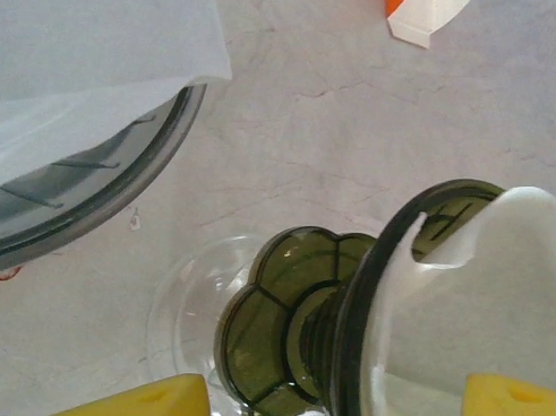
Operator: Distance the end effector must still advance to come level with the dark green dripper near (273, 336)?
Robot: I'd say 6.2 centimeters.
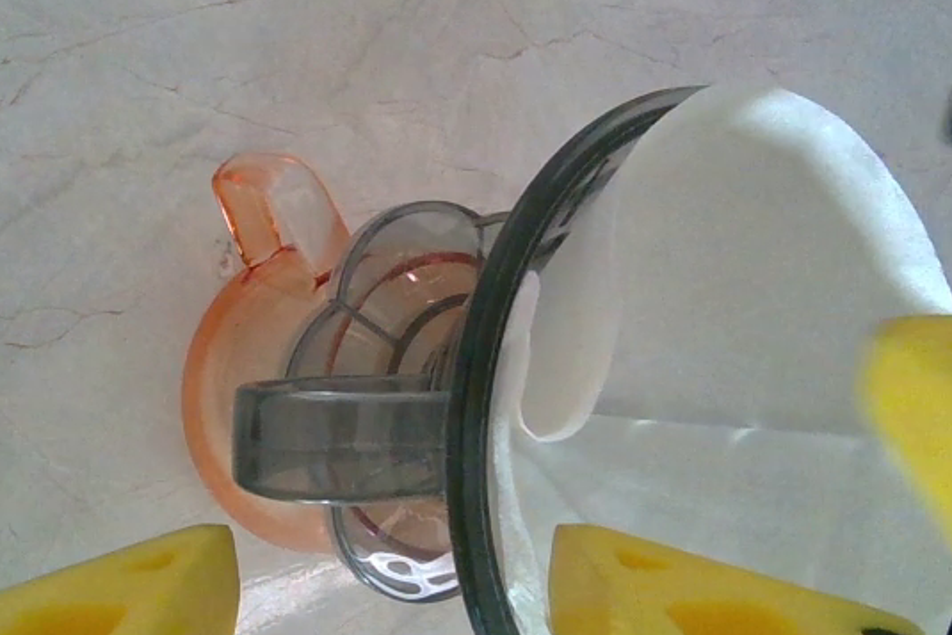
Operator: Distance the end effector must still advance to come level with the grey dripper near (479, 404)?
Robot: I'd say 0.9 centimeters.
